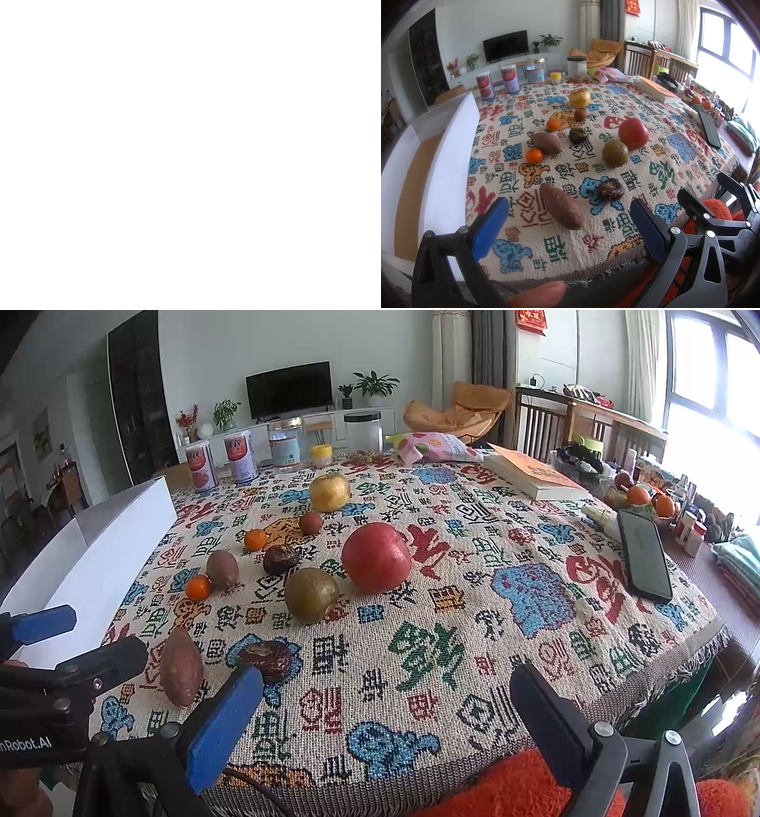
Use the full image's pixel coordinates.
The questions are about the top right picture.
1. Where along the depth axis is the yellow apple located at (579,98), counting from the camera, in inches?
15.4
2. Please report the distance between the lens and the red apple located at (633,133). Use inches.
10.4
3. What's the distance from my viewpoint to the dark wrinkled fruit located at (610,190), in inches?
8.2
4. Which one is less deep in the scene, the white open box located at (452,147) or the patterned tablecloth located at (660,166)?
white open box
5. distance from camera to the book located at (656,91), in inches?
19.3
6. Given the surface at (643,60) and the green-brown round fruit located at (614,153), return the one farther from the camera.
surface at (643,60)
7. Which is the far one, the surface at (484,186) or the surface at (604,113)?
surface at (604,113)
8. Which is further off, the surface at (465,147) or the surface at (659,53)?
surface at (659,53)
